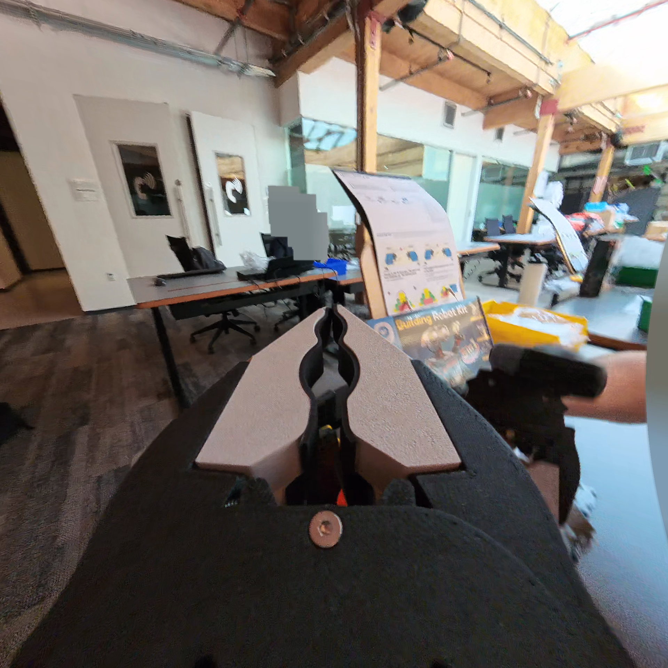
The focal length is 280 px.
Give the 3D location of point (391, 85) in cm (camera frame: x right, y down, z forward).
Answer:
(88.5, -384.8, 433.2)

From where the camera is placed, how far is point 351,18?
278.0 cm

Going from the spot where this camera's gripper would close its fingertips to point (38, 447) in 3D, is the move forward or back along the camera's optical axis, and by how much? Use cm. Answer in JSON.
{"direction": "forward", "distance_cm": 135.6}

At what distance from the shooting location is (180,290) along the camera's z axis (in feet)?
5.054

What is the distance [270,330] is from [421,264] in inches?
97.69

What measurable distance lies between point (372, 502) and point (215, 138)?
477.1cm

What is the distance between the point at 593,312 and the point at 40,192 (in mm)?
4846

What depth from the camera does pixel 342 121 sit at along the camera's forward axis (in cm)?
424.6

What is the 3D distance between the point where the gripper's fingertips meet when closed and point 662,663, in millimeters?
465

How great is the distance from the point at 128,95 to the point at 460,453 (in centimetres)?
479.2

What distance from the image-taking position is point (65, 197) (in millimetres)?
3147

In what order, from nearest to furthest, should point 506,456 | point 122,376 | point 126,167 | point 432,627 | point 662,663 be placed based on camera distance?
point 432,627
point 506,456
point 662,663
point 122,376
point 126,167

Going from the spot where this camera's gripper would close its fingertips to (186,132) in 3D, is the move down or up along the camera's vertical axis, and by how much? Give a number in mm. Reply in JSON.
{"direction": "up", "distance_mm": 2583}

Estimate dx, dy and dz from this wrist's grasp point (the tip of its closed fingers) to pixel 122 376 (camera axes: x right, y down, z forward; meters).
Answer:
(-1.649, 0.344, 2.031)

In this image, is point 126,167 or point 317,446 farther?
point 126,167

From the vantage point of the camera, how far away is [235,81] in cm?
377.8

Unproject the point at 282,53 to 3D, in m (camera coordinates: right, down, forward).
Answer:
(-0.673, -3.659, 3.650)

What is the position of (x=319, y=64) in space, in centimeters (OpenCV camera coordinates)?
(-17.8, -339.7, 353.8)

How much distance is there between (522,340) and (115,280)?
4.447 metres

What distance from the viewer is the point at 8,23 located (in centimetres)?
259.4

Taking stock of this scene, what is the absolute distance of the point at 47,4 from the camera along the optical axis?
8.844ft

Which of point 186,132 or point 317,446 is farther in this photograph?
point 186,132

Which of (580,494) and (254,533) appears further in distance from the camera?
(580,494)

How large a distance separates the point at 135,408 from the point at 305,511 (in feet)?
7.262

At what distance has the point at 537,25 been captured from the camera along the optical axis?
4.419m

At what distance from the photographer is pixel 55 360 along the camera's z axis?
2445 millimetres

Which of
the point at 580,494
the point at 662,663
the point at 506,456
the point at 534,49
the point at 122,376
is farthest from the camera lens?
the point at 534,49
